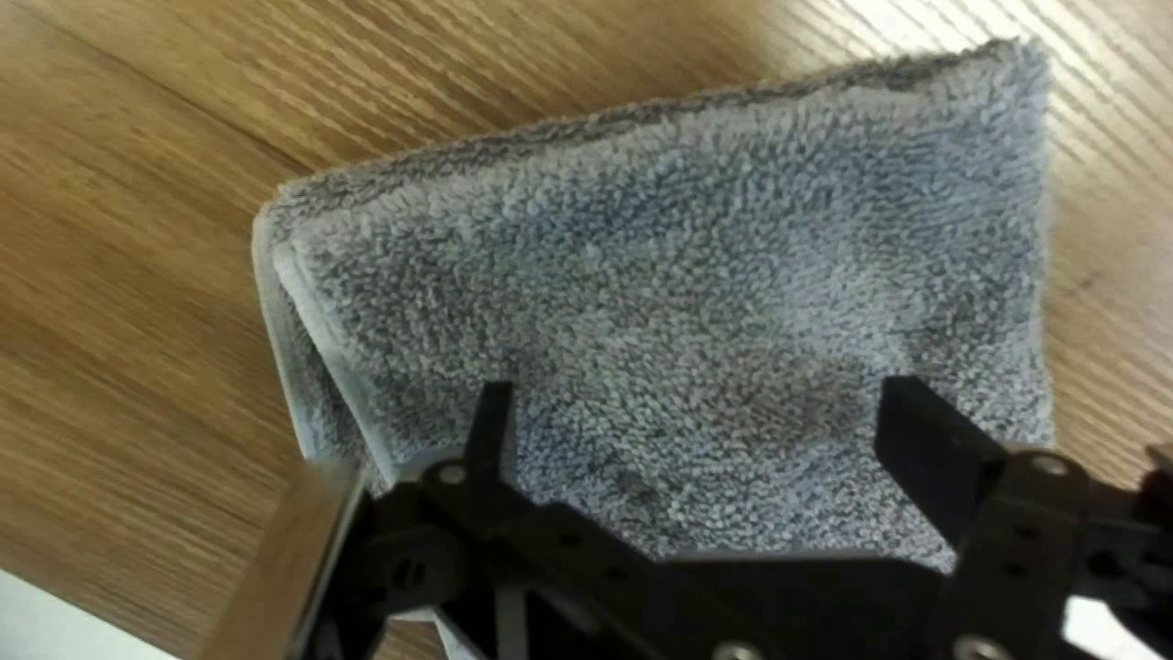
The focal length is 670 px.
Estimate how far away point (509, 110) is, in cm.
18.1
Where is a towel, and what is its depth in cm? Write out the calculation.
Position in the image: (702, 258)
Endpoints: (291, 414), (1039, 293)
Apparent size = sqrt((1039 - 291)^2 + (414 - 293)^2) = 758 px
Physical size: about 20.4 cm
Depth = focal length * physical size / apparent size = 670 * 20.4 / 758 = 18.0 cm
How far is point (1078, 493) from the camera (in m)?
0.114
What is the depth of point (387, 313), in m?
0.172
